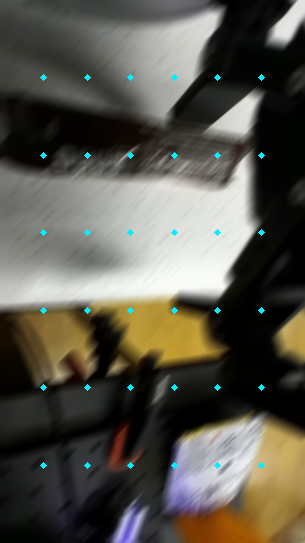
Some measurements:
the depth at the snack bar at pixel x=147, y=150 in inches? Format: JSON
{"result_in": 6}

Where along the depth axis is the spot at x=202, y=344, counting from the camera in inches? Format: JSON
{"result_in": 56}

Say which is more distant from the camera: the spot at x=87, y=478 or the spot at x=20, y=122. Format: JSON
{"result": "spot at x=87, y=478"}

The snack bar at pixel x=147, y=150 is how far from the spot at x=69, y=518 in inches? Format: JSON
{"result_in": 12}

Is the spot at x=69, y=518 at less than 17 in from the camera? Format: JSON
{"result": true}

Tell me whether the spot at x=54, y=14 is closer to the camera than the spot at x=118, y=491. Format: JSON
{"result": true}

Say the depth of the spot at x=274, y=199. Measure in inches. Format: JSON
{"result_in": 3}

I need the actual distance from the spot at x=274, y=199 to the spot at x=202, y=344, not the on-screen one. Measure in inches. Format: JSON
{"result_in": 55}

